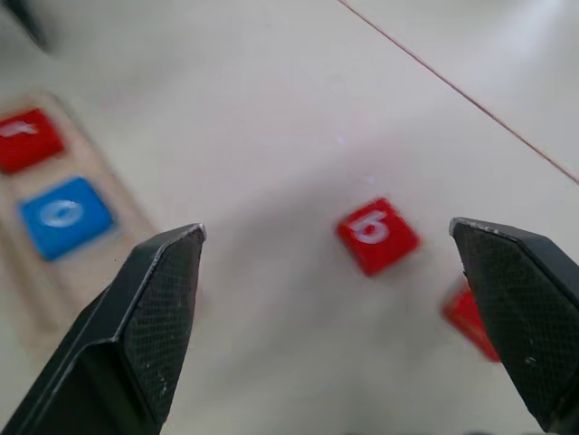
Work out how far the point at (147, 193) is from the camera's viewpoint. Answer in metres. 0.184
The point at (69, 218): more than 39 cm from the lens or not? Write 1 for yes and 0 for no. 0
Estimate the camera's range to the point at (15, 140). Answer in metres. 0.180
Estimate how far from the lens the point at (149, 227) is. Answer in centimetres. 17.2
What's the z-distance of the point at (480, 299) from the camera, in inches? 3.5
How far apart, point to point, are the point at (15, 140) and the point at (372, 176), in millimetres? 188
